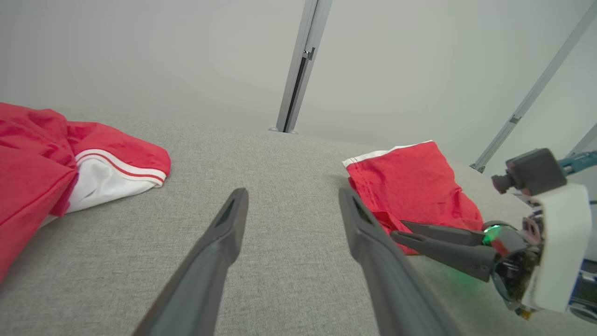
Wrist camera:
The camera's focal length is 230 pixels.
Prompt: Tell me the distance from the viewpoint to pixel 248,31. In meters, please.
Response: 0.581

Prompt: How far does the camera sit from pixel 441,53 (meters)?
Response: 0.731

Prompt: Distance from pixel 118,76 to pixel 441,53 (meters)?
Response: 0.949

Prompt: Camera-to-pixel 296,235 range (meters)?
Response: 0.220

